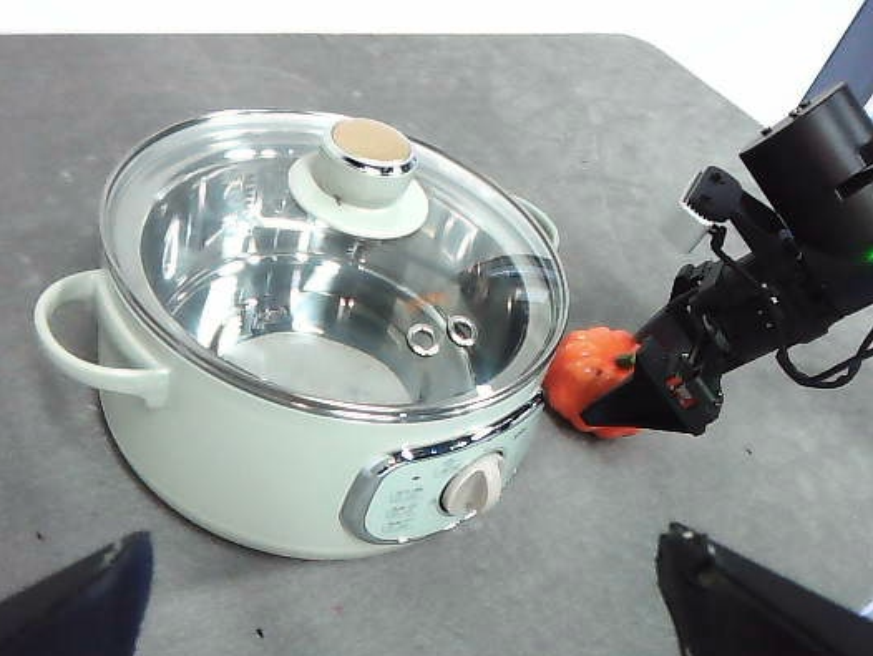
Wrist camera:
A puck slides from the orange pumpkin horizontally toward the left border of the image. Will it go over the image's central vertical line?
yes
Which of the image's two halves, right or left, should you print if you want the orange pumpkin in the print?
right
